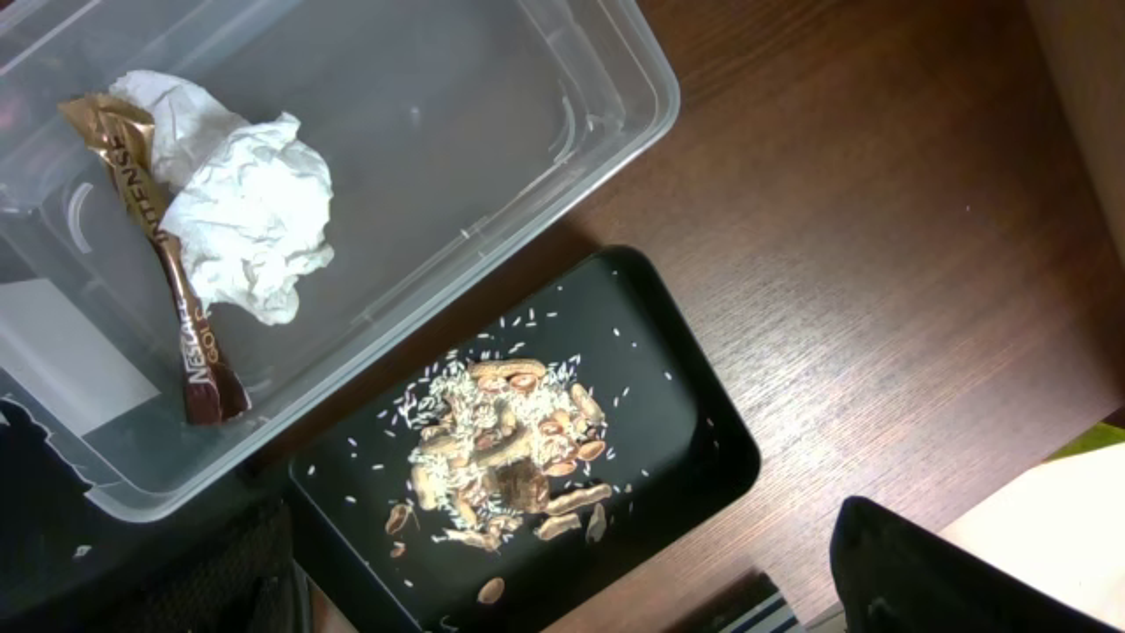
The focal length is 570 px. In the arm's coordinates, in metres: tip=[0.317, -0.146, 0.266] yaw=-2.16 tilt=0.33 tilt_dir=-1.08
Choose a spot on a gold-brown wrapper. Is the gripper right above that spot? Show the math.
Gold-brown wrapper: pixel (111, 123)
Going straight down, the gripper lands at: (491, 308)
Error right in the image ≈ -0.182 m
Error up in the image ≈ 0.098 m
Image right, in the arm's axes = (cos(yaw), sin(yaw)) = (cos(-2.16), sin(-2.16)) = (-0.556, -0.831)
Image up, in the arm's axes = (-sin(yaw), cos(yaw)) = (0.831, -0.556)
Move = error right × image right + error up × image up = -0.182 × (-0.556, -0.831) + 0.098 × (0.831, -0.556) = (0.183, 0.097) m
New position = tip + move = (0.317, -0.146) + (0.183, 0.097) = (0.500, -0.049) m
Length of the move = √(0.183² + 0.097²) = 0.207 m
Lined up (within 0.02 m)? 0.207 ≥ 0.02, so no
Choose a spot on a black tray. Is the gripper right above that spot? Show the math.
Black tray: pixel (677, 436)
Going straight down, the gripper lands at: (491, 308)
Error right in the image ≈ 0.128 m
Error up in the image ≈ -0.092 m
Image right, in the arm's axes = (cos(yaw), sin(yaw)) = (cos(-2.16), sin(-2.16)) = (-0.556, -0.831)
Image up, in the arm's axes = (-sin(yaw), cos(yaw)) = (0.831, -0.556)
Move = error right × image right + error up × image up = 0.128 × (-0.556, -0.831) + (-0.092) × (0.831, -0.556) = (-0.148, -0.055) m
New position = tip + move = (0.317, -0.146) + (-0.148, -0.055) = (0.169, -0.201) m
Length of the move = √((-0.148)² + (-0.055)²) = 0.158 m
Lined up (within 0.02 m)? 0.158 ≥ 0.02, so no
